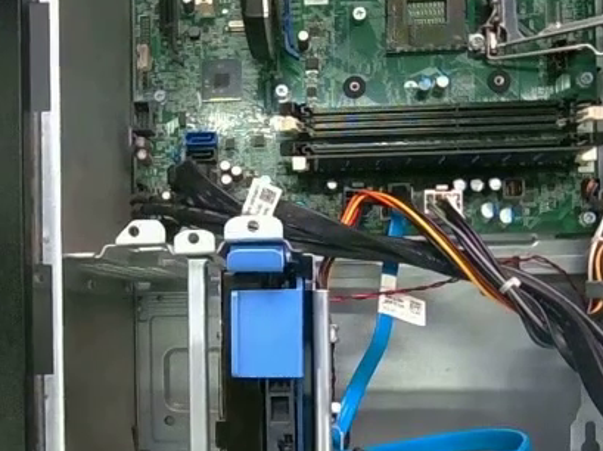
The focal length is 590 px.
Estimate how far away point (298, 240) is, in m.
0.26
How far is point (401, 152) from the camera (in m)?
0.28
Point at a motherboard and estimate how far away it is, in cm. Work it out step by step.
Position in the image: (332, 72)
Edge pixels: (134, 92), (597, 92)
Size in pixels = 597 − 134 = 463 px
Real size ≈ 24.6 cm
Depth = focal length × real size / size in pixels = 590 × 24.6 / 463 = 31.3 cm
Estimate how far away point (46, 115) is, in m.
0.17
